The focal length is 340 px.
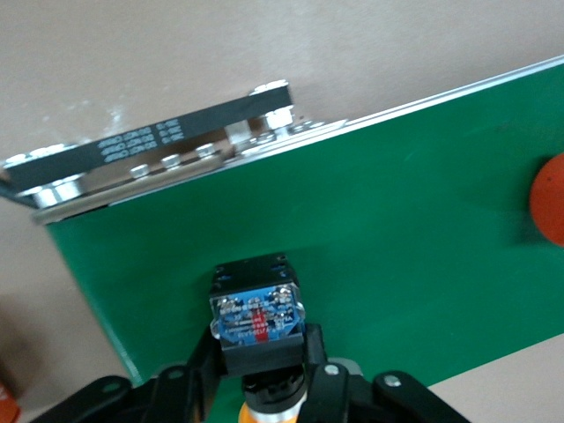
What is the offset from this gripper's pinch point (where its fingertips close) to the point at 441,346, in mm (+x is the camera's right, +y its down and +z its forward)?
(95, 9, 19)

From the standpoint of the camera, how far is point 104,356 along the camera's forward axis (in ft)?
0.755

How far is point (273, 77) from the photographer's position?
199mm

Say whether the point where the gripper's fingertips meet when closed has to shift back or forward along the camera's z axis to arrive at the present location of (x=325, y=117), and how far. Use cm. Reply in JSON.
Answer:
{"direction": "forward", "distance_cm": 4.7}

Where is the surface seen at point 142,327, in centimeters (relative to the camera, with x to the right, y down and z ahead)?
(-6.5, 5.1, 15.6)

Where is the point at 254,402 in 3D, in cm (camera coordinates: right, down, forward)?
(-1.2, 7.6, 13.7)

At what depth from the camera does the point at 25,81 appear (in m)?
0.178

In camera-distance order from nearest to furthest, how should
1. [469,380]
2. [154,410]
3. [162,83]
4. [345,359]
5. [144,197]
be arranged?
[154,410] < [144,197] < [345,359] < [162,83] < [469,380]

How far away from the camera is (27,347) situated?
21.9cm

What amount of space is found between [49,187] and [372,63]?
0.182m

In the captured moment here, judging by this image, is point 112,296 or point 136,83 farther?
point 136,83

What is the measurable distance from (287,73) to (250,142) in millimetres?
57

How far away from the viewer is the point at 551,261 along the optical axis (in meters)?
0.181

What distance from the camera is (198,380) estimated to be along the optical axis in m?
0.120

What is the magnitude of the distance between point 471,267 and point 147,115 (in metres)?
0.193

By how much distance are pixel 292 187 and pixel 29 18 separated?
0.524ft

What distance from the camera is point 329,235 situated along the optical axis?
0.157 m

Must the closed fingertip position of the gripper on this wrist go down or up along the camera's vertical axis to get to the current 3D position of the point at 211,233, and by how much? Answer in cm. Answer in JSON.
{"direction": "up", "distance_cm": 5.4}

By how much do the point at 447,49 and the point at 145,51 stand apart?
0.590 feet

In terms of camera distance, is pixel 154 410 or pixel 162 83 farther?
pixel 162 83

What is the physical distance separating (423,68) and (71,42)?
0.202 m

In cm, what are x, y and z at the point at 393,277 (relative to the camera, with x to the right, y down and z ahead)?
(5.4, 3.0, 16.8)

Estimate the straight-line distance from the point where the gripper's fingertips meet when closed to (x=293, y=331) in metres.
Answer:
0.039

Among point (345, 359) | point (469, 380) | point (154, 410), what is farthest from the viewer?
point (469, 380)

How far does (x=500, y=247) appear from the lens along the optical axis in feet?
0.570

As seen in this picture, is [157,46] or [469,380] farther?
[469,380]

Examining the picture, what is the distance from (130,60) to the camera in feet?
0.604
